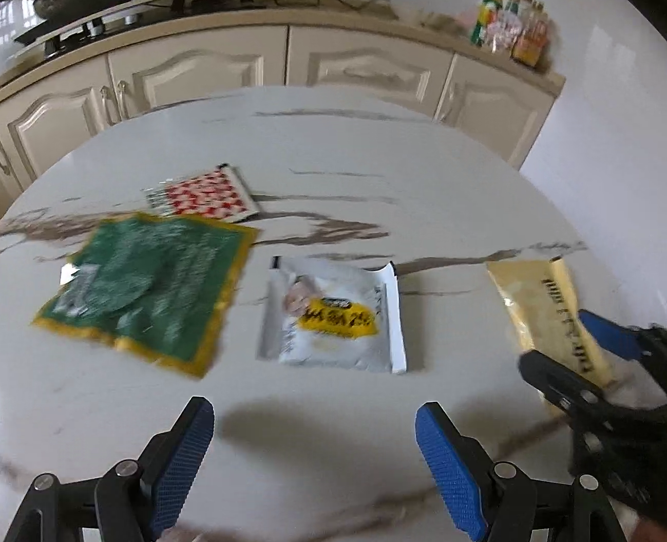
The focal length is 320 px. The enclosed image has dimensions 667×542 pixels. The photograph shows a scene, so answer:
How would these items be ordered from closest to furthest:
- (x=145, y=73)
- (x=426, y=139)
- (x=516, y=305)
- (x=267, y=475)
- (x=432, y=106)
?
(x=267, y=475) → (x=516, y=305) → (x=426, y=139) → (x=145, y=73) → (x=432, y=106)

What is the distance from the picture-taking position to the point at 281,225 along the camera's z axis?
0.683 ft

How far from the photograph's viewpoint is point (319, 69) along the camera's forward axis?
66.3 cm

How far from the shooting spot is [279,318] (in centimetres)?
16.4

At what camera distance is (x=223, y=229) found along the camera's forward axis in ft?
0.65

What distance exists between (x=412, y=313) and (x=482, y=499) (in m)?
0.12

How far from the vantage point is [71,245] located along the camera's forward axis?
177 mm

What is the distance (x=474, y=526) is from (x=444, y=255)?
0.580 feet

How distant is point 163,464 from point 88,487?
2.5 cm

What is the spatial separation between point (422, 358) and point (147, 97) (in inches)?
30.93

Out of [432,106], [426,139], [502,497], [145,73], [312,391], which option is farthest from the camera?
[432,106]

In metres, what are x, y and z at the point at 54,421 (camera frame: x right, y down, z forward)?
(-0.140, 0.069, 0.106)

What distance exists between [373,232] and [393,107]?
0.841 ft

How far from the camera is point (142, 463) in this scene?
65mm

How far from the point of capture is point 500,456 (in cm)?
13.0

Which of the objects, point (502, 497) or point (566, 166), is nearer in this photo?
point (502, 497)

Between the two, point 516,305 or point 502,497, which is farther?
point 516,305

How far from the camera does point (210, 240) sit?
190mm

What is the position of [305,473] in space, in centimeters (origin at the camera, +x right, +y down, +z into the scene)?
(-1.1, 8.3, 11.7)

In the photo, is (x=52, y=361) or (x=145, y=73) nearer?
(x=52, y=361)

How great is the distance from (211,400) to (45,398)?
98 millimetres

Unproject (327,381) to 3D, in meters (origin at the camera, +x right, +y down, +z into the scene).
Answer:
(-0.002, 0.051, 0.146)

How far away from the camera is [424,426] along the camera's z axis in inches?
4.18
